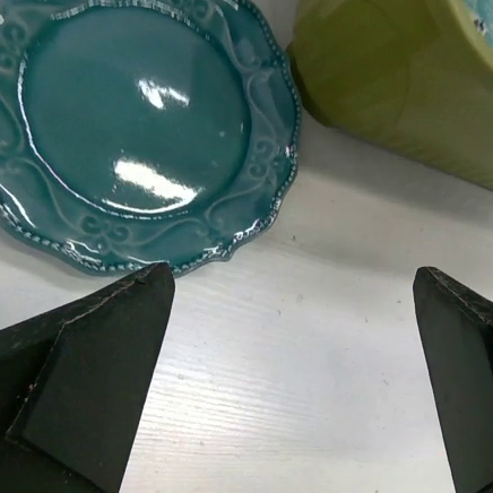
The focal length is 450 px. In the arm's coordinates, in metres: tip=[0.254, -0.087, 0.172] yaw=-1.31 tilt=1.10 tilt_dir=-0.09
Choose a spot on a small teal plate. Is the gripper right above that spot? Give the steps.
Small teal plate: pixel (128, 103)
Where the gripper would land: (163, 275)
Error right in the image ≈ -0.027 m
Error up in the image ≈ 0.104 m
Image right, in the arm's axes = (cos(yaw), sin(yaw)) = (cos(-1.31), sin(-1.31)) = (0.258, -0.966)
Image up, in the arm's axes = (-sin(yaw), cos(yaw)) = (0.966, 0.258)
Move = error right · image right + error up · image up = -0.027 · (0.258, -0.966) + 0.104 · (0.966, 0.258) = (0.093, 0.053) m
New position = tip + move = (0.254, -0.087) + (0.093, 0.053) = (0.347, -0.034) m
Length of the move = √(0.093² + 0.053²) = 0.107 m
Lined up (within 0.02 m)? 0.107 ≥ 0.02, so no
